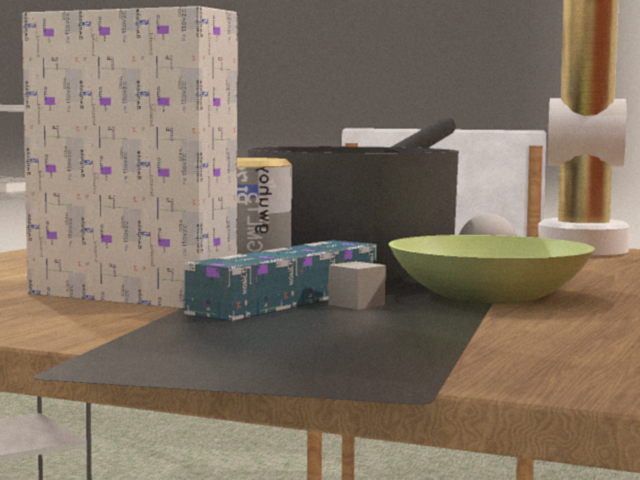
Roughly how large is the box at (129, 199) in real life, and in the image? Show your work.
Actual size ≈ 22.6 cm
Edge pixels: (129, 9), (129, 303)
Size in the image = 303 - 9 = 294 px
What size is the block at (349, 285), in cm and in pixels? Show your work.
Actual size ≈ 4.3 cm
Edge pixels: (329, 285), (384, 285)
Size in the image = 384 - 329 = 55 px
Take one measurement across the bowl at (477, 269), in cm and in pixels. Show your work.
Actual size ≈ 14.0 cm
Edge pixels: (404, 269), (581, 269)
Size in the image = 581 - 404 = 177 px
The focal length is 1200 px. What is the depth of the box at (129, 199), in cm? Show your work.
Depth = focal length · actual size / size in the image = 1200 · 22.6 / 294 = 92.2 cm
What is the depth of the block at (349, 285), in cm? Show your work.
Depth = focal length · actual size / size in the image = 1200 · 4.3 / 55 = 93.8 cm
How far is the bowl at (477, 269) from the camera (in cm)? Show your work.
Depth = focal length · actual size / size in the image = 1200 · 14.0 / 177 = 94.9 cm
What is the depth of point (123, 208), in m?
0.935
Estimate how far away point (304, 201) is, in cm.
106.1
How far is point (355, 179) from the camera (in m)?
1.047
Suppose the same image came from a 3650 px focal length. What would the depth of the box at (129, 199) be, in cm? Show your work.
Depth = focal length · actual size / size in the image = 3650 · 22.6 / 294 = 280.6 cm
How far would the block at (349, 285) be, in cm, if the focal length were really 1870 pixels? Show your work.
Depth = focal length · actual size / size in the image = 1870 · 4.3 / 55 = 146.2 cm
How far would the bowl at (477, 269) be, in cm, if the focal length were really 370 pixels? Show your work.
Depth = focal length · actual size / size in the image = 370 · 14.0 / 177 = 29.3 cm
